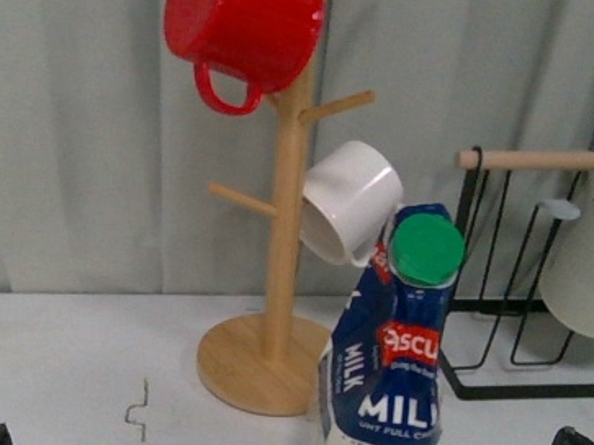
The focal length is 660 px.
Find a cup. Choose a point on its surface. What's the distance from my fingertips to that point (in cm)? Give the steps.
Where the fingertips would meet: at (264, 433), depth ≈ 10.2 cm
Cup: at (243, 13), depth ≈ 34.5 cm
Forward = object depth − fingertip depth = 34.5 − 10.2 = 24.3 cm
Right of the fingertips ≈ 1.0 cm
Down from the fingertips ≈ -17.0 cm
Distance = √(forward² + right² + down²) = √(24.3² + 1.0² + (-17.0)²) = 29.7 cm
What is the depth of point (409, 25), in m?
0.466
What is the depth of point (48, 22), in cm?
45.9
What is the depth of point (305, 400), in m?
0.480
